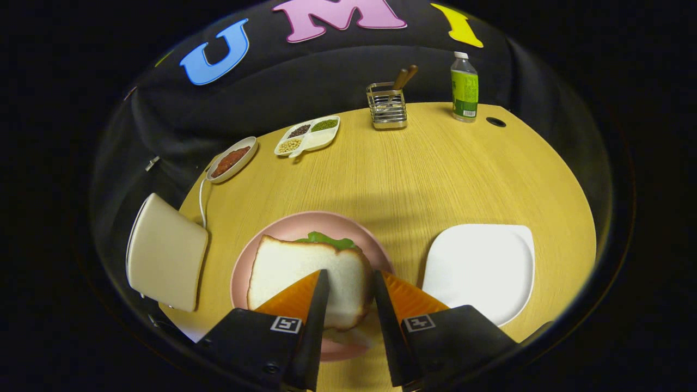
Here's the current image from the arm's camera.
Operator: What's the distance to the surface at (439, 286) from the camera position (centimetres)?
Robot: Depth: 14.0 centimetres.
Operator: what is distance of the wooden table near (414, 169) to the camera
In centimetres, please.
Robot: Close to 25.6 centimetres.
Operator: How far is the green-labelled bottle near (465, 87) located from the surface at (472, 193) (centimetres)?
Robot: roughly 27.0 centimetres
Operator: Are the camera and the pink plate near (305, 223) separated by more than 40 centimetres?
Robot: no
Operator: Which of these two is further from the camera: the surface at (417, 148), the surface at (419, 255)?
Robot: The surface at (417, 148), by depth.
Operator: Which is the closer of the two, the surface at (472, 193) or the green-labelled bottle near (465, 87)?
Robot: The surface at (472, 193), it seems.
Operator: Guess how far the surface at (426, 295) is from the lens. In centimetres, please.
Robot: 9.6 centimetres, roughly.
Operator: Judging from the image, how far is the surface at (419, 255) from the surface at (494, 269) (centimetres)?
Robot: approx 9.0 centimetres
